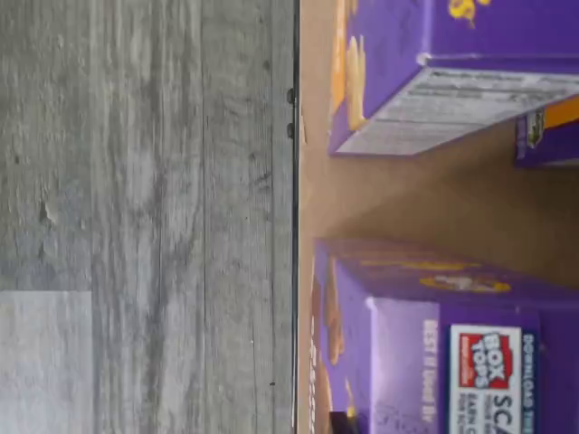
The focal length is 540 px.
34 inches — is the spot at (269, 224) closer than that to the camera? Reply YES or NO.
Answer: YES
Camera distance of the spot at (217, 240) (inches)? Tell me briefly.
Answer: From the lens, the spot at (217, 240) is about 14.8 inches away.
Looking at this photo, what's the depth of the spot at (148, 316) (inches)? Tell me briefly.
Answer: From the lens, the spot at (148, 316) is about 14.8 inches away.
What distance separates the spot at (303, 119) from the camera (inches)? Tell me briefly.
Answer: From where the picture was taken, the spot at (303, 119) is about 12.1 inches away.
Please determine whether the spot at (516, 193) is closer to the camera than the spot at (163, 285). Reply YES or NO.
Answer: YES
camera to the spot at (507, 411) distance pls
[inches] Tell me briefly.
Answer: The spot at (507, 411) has a depth from the camera of 4.4 inches.
